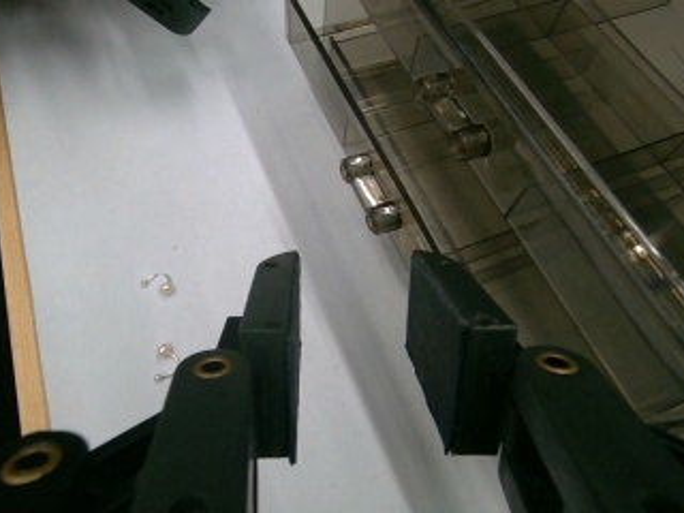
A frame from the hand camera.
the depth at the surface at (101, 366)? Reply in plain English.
It's about 7.7 inches away.
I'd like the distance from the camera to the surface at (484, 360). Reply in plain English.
Close to 2.9 inches.
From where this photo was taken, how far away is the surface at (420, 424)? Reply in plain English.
Close to 7.7 inches.
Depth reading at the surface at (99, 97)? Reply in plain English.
It's 10.3 inches away.
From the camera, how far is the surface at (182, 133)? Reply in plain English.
It's about 10.0 inches away.
